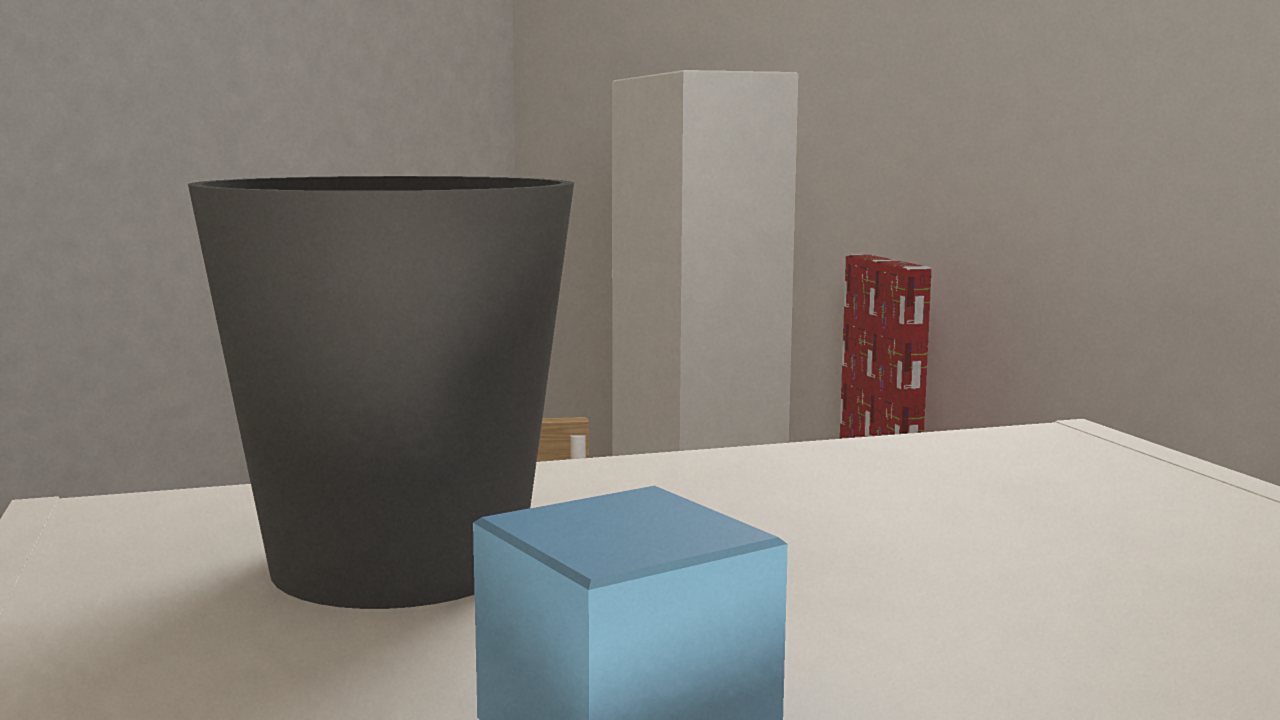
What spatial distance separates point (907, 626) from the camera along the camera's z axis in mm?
281

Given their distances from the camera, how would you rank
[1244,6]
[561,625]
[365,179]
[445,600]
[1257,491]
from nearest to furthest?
[561,625]
[445,600]
[365,179]
[1257,491]
[1244,6]

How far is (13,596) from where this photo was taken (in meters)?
0.297

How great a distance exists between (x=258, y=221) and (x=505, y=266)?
54 millimetres

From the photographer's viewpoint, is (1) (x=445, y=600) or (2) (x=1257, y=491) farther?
(2) (x=1257, y=491)

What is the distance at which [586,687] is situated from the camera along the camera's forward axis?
19.8 centimetres

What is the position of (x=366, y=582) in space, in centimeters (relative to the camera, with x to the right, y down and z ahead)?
(-6.3, 5.1, 28.8)

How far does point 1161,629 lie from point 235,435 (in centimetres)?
354.2

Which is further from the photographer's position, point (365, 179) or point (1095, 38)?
point (1095, 38)

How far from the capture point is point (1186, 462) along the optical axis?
42.0cm

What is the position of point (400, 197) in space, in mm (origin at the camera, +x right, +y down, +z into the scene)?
(-50, -34, 261)

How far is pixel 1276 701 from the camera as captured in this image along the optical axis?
0.245 m

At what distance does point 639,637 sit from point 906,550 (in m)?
0.149

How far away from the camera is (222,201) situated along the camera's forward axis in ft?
0.886

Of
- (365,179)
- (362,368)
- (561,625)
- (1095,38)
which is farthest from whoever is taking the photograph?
(1095,38)

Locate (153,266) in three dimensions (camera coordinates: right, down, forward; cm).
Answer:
(-129.6, -24.9, 331.4)

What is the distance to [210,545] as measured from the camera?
334 millimetres

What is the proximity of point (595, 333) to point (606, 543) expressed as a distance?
405.2 centimetres

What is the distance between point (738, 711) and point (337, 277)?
123mm

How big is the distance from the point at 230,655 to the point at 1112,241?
3.201 meters

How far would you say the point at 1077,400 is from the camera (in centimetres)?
328.3

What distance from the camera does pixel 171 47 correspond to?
3284 mm

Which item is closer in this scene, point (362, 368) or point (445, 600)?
point (362, 368)
